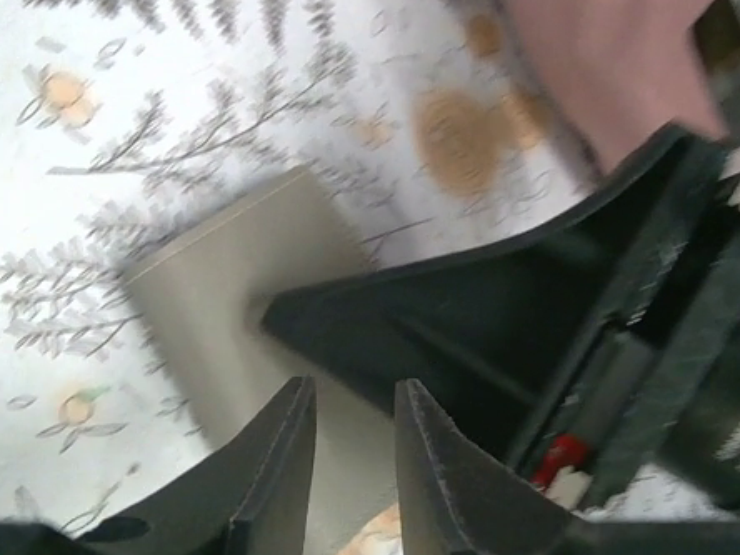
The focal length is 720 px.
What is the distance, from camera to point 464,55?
1.011 feet

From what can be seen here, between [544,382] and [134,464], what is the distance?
0.12 metres

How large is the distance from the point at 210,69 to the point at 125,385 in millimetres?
107

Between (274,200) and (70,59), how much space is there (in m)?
0.07

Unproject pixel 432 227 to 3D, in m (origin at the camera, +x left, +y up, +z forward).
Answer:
(-0.024, 0.019, 0.280)

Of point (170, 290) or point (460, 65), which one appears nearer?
point (170, 290)

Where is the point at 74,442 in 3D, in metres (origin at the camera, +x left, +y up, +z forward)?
(0.082, -0.046, 0.195)

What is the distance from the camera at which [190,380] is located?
212 millimetres

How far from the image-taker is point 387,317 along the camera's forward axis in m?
0.19

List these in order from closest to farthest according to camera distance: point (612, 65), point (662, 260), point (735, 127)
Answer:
point (662, 260)
point (735, 127)
point (612, 65)

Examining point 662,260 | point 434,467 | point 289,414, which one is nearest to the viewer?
point 434,467

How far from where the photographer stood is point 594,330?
0.17 meters

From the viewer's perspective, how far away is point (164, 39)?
9.16 inches

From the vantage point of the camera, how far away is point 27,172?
202 millimetres

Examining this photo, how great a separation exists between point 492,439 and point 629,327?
0.04 metres

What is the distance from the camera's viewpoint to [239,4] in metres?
0.25

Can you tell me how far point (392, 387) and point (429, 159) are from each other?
12.2 centimetres

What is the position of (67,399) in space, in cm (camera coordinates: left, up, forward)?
(8.4, -3.4, 19.6)

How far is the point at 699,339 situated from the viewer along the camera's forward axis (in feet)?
0.52

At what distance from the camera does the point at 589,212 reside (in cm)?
17.4

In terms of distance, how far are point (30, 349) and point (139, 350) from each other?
0.096 ft

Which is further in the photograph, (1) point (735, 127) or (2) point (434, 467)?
(1) point (735, 127)

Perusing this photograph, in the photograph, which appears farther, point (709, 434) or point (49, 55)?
point (49, 55)
